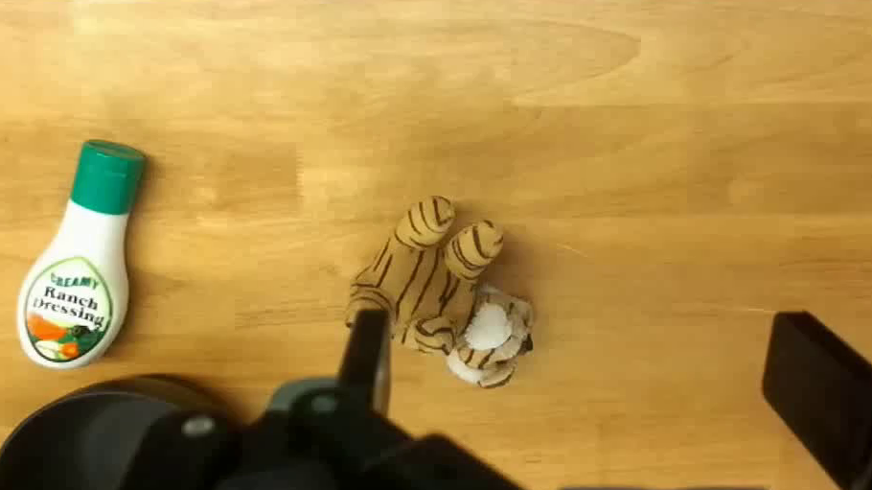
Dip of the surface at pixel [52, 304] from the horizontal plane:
3°
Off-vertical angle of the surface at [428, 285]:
58°
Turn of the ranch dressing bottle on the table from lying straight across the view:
70°
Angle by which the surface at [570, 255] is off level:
0°
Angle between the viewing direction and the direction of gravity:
15°
